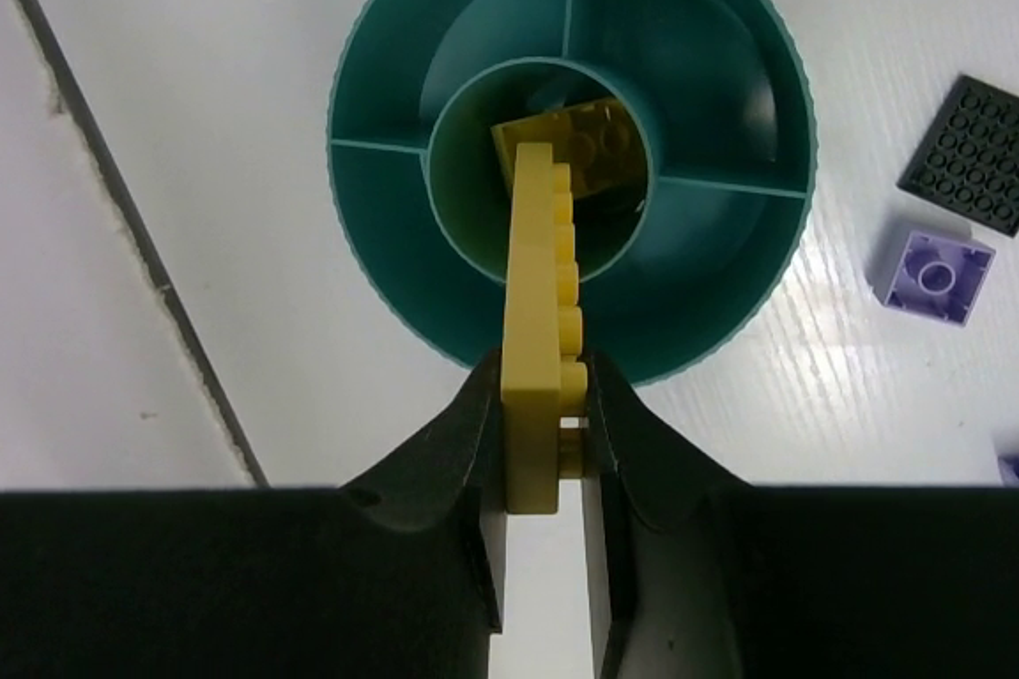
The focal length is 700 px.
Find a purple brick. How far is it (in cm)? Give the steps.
Pixel: (931, 273)
Endpoints: (920, 314), (943, 234)
Apparent size = √((943 - 920)² + (314 - 234)²) = 83 px
Actual size ≈ 3.2 cm
Distance from the camera = focal length × actual size / apparent size = 700 × 3.2 / 83 = 27.0 cm
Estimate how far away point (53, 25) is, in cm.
33.4
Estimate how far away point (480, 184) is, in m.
0.218
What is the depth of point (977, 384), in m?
0.290
